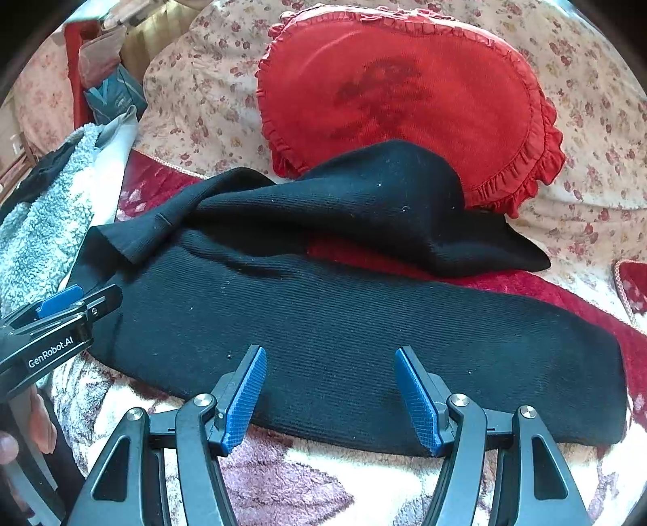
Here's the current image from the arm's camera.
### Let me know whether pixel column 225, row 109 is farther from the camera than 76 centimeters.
nope

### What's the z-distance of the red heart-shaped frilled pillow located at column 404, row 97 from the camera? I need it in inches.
The red heart-shaped frilled pillow located at column 404, row 97 sits about 7.8 inches away.

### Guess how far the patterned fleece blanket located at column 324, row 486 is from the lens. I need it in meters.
About 0.101 meters.

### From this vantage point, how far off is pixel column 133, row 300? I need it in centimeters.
15.9 centimeters, roughly.

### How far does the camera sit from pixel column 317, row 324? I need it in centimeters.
Roughly 15.0 centimeters.

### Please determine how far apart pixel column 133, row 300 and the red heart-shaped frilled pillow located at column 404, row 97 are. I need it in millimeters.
They're about 321 millimeters apart.

